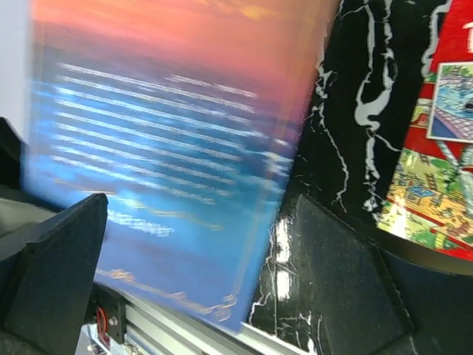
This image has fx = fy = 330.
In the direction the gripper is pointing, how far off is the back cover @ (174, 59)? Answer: Estimated 5.6 centimetres.
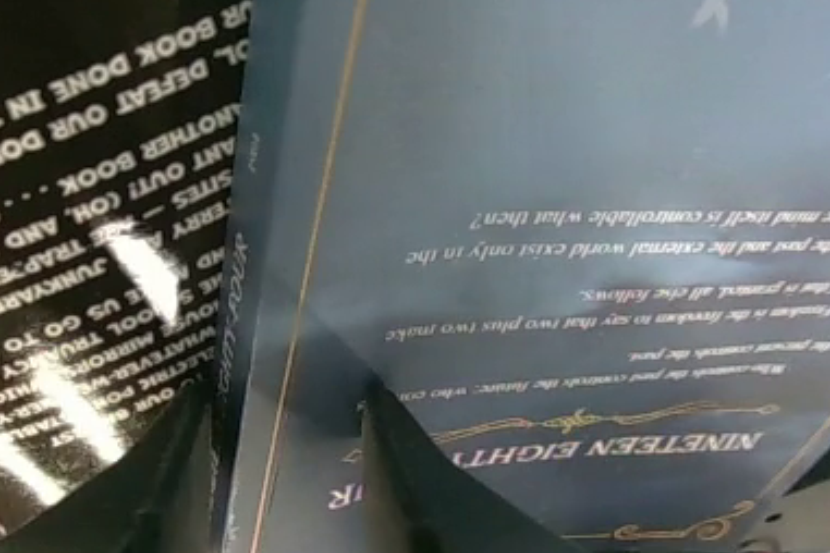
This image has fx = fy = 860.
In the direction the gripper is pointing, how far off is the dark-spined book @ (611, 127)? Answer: Estimated 0.8 centimetres.
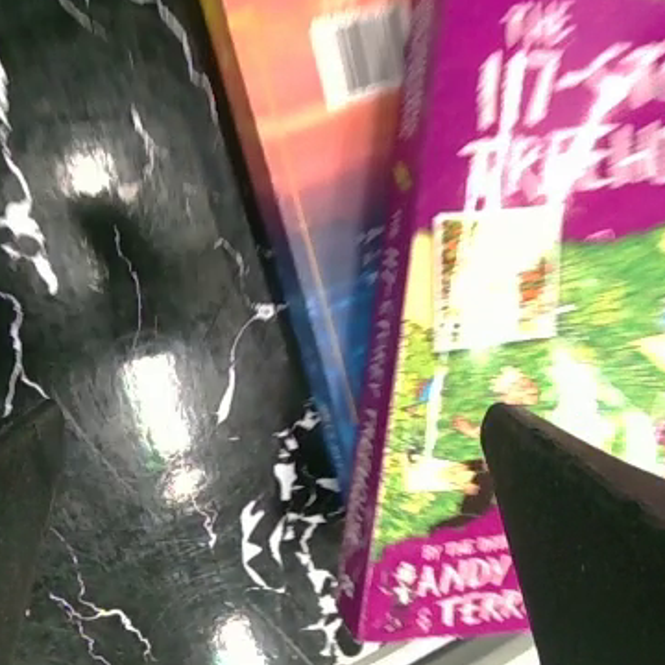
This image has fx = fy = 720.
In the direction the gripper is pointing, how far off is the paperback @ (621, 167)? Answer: Estimated 8.4 centimetres.
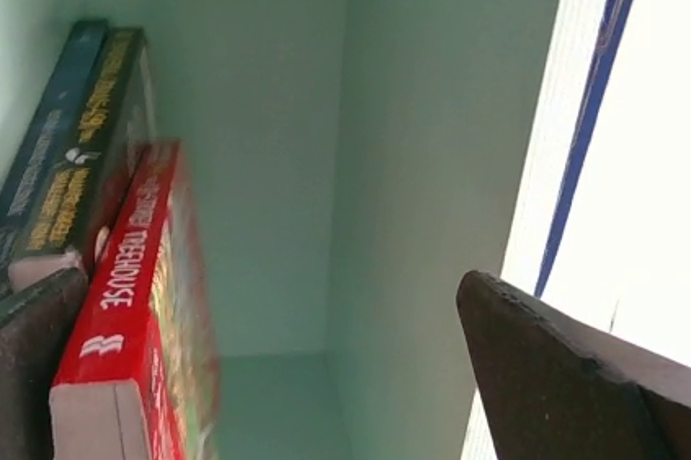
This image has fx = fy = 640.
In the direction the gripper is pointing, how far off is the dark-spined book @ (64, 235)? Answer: Estimated 2.0 centimetres.
